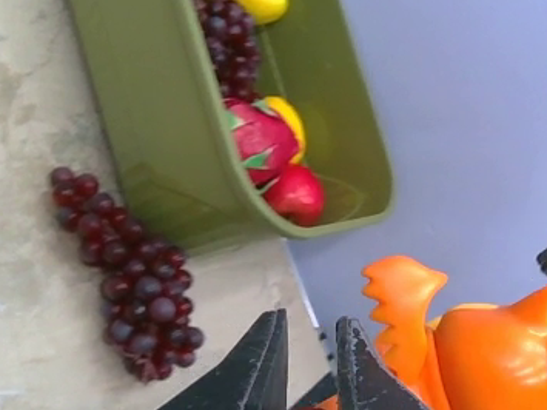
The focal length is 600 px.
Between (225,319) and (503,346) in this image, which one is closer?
(503,346)

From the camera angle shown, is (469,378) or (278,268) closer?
(469,378)

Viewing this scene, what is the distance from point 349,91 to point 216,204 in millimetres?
276

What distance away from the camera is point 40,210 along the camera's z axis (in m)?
0.52

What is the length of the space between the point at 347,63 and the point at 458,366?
23.38 inches

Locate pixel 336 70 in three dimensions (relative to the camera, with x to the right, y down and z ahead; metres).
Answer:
(0.075, -0.158, 0.710)

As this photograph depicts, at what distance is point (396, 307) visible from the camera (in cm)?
14.5

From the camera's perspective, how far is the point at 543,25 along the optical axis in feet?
1.96

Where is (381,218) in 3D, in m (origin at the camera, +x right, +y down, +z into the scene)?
(0.115, 0.014, 0.632)

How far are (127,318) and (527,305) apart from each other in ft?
1.33

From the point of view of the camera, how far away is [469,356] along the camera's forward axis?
0.477 feet

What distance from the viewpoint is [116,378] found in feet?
1.72

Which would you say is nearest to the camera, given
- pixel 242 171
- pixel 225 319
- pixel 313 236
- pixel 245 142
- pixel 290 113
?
pixel 242 171

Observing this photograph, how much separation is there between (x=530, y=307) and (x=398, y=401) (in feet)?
0.26

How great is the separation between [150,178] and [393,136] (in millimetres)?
307

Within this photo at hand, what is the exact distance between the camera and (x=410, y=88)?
0.69 m

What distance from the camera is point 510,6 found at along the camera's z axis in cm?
61.2

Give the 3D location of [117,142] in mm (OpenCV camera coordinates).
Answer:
(-140, -56, 571)

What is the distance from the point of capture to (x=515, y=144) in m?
0.63

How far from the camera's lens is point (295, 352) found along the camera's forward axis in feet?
2.36

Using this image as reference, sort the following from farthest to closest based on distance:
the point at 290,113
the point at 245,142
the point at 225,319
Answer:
1. the point at 290,113
2. the point at 225,319
3. the point at 245,142

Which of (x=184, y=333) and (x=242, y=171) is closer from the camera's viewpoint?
(x=242, y=171)

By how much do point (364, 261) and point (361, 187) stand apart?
0.386 feet
